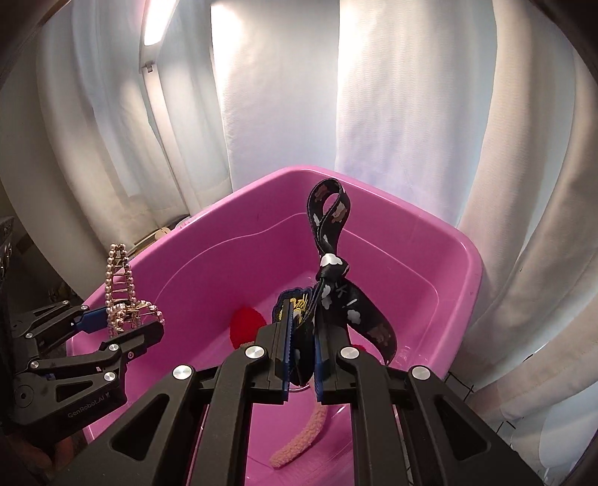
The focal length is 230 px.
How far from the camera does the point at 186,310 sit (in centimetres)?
24.7

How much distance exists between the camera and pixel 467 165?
0.448ft

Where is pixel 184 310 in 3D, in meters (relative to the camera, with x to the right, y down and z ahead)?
(-0.140, 0.068, 0.245)

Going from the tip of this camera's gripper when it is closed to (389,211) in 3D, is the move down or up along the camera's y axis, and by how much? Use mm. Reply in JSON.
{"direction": "up", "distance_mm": 79}

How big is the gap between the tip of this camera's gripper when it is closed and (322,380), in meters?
0.062

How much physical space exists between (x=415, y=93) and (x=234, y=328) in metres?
0.329

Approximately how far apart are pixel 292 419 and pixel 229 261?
21.1 cm

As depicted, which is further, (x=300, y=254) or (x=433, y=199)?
(x=300, y=254)

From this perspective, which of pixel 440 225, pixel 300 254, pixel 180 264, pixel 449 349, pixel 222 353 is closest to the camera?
pixel 449 349

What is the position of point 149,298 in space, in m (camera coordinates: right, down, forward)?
(-0.162, 0.047, 0.204)

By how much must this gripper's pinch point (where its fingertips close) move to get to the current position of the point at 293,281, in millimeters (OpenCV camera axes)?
(-13, 7, 238)

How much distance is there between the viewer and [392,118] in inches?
6.44

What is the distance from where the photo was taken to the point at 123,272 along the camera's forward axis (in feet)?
0.489

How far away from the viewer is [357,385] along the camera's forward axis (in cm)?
6.0

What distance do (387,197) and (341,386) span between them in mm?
192

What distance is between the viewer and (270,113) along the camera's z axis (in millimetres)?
239

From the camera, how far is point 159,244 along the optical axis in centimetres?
19.5

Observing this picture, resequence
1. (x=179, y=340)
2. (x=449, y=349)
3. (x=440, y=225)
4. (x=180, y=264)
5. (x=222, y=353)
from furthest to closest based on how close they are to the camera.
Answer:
(x=222, y=353), (x=179, y=340), (x=180, y=264), (x=440, y=225), (x=449, y=349)

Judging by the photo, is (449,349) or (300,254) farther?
(300,254)

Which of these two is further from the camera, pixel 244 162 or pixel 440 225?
pixel 244 162

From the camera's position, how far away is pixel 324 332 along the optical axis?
9.1 centimetres

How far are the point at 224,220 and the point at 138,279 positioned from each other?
0.113 m

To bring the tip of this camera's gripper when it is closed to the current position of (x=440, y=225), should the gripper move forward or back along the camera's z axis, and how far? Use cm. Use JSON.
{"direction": "forward", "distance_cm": 5.1}

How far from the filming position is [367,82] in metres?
0.153

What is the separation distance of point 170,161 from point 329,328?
444mm

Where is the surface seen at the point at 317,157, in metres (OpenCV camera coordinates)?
(0.022, -0.126, 0.281)

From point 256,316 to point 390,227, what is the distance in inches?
8.00
